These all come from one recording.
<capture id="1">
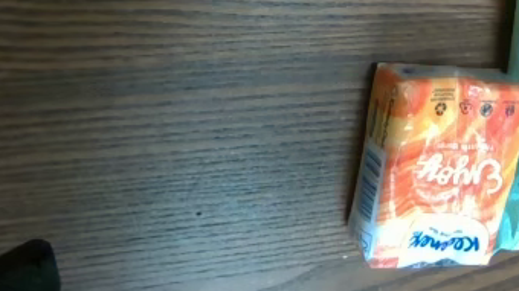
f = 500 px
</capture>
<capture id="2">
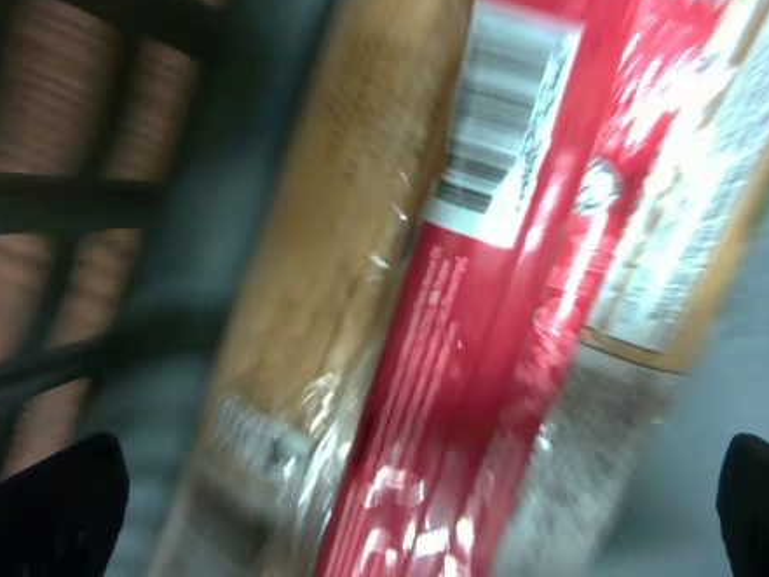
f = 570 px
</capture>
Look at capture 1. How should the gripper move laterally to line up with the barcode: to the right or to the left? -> right
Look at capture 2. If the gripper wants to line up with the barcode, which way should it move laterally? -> right
